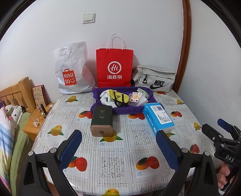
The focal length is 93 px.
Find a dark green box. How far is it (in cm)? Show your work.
Location: (102, 120)
Endpoints: (91, 121), (112, 120)
Span in the image = sqrt((112 - 91)**2 + (121 - 120)**2) = 21 px
Actual span ~ 7.8 cm
Distance from the camera = focal length * actual span / span in the image = 93 * 7.8 / 21 = 34.5 cm
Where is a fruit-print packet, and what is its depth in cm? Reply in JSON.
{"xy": [135, 97], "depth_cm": 50.9}
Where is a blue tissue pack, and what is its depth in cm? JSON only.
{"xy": [158, 117], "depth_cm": 36.4}
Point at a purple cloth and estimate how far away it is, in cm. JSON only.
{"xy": [124, 109], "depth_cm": 43.5}
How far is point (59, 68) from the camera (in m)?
0.44
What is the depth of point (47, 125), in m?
0.35
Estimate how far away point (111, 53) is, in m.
0.49
